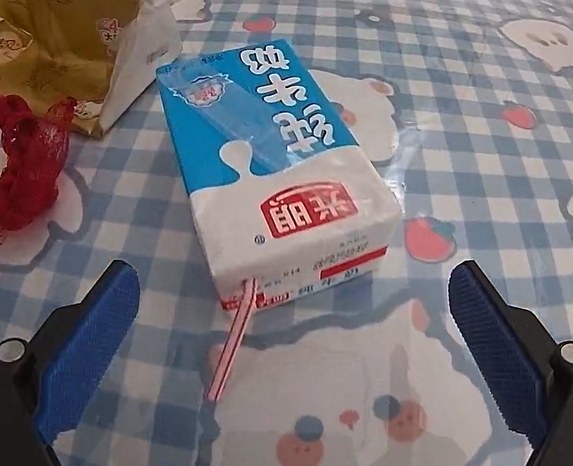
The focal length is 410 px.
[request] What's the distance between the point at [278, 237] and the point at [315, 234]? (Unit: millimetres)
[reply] 11 millimetres.
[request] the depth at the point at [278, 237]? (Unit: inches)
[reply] 4.9 inches.
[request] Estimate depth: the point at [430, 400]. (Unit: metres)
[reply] 0.135 metres.
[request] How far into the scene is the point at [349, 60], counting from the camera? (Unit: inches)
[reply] 9.5 inches.
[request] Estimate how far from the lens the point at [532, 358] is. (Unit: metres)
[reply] 0.071 metres.
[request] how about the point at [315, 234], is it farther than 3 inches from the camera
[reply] Yes.
